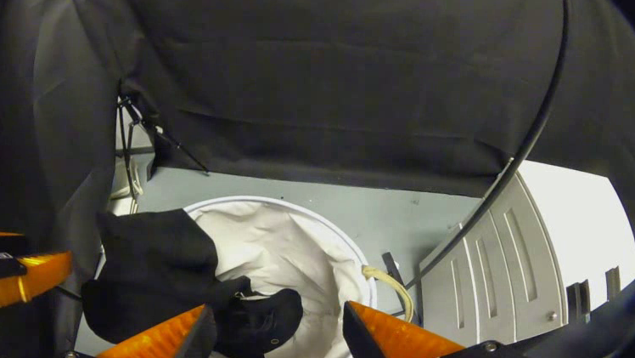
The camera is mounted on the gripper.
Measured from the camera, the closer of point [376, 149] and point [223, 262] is point [223, 262].
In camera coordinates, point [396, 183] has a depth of 101.2 centimeters.
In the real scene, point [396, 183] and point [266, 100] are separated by 58.1 centimeters, point to point.
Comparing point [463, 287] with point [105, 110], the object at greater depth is point [105, 110].
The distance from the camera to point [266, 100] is 82.0 centimeters.
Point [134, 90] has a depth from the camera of 74.6 centimeters.
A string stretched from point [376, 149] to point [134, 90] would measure 88.6 centimeters.
